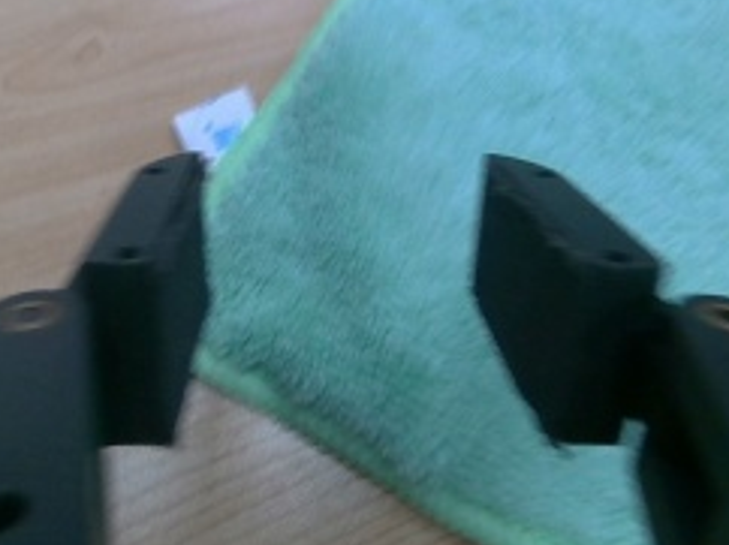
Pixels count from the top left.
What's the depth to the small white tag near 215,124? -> 167 millimetres.
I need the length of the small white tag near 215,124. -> 21 millimetres.
